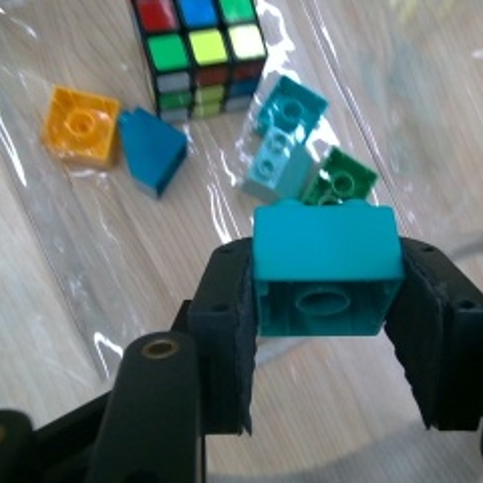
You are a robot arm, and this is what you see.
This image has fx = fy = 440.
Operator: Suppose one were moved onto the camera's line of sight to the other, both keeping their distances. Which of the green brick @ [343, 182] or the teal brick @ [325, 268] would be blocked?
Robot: The green brick.
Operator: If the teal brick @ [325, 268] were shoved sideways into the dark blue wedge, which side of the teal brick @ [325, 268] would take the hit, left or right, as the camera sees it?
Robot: Left.
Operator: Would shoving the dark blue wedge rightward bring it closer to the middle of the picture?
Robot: Yes.
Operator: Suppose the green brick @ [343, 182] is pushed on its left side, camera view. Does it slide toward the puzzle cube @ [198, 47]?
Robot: No.
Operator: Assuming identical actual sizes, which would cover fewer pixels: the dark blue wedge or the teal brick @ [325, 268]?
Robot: The dark blue wedge.
